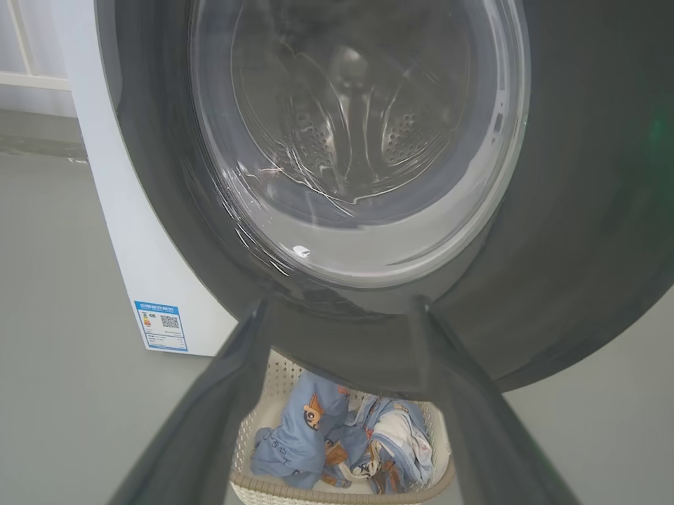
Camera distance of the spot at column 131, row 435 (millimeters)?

about 497 millimeters

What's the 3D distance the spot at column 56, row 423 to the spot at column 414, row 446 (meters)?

about 0.520 meters

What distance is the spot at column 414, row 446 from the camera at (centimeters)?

about 43.1 centimeters

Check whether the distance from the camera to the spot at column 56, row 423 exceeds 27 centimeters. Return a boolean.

true

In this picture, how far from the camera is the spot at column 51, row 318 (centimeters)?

about 66.1 centimeters

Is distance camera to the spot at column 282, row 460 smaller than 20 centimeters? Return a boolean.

false

